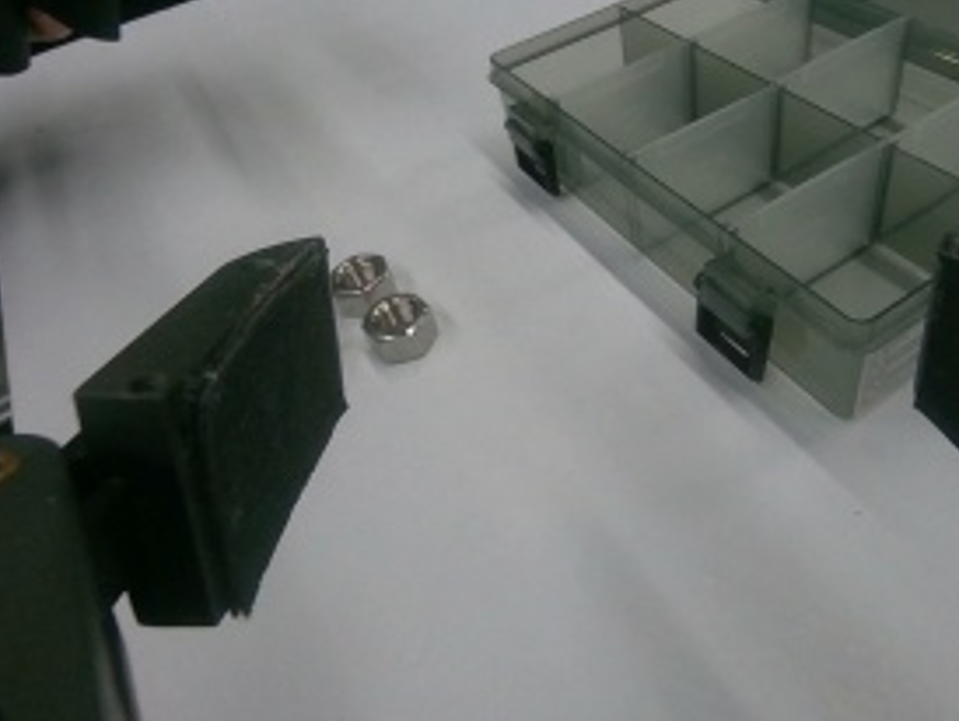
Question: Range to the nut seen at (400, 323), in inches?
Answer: roughly 10.0 in

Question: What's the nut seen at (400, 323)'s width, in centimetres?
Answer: roughly 2.1 cm

